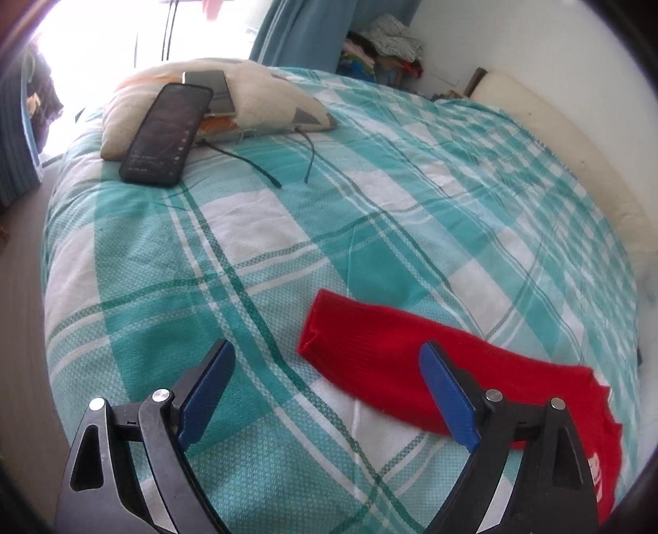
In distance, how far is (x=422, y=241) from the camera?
256mm

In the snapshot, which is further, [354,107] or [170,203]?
[354,107]

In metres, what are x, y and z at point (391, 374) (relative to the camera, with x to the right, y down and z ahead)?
(0.045, 0.069, 0.158)

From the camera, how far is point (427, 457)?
0.129 m

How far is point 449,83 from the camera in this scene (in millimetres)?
1338

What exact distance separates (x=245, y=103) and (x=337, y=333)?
1.105 feet

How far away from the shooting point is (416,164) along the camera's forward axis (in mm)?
379

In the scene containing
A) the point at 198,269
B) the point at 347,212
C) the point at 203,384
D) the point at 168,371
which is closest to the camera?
the point at 203,384

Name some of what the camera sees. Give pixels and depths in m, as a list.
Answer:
- cream pillow [267,95]: 0.318 m
- bedspread [288,230]: 0.214 m
- black phone [165,132]: 0.214 m

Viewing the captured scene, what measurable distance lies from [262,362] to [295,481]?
7.2 cm

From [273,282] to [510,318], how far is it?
0.256 metres

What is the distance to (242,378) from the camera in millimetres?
128

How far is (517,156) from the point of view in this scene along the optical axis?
885 millimetres

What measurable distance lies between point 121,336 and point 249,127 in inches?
12.13

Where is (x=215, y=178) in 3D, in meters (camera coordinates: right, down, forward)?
(-0.114, -0.098, 0.233)

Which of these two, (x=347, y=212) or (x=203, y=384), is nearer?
(x=203, y=384)

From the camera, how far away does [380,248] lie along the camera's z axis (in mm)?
233

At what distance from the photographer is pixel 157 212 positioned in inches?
6.92
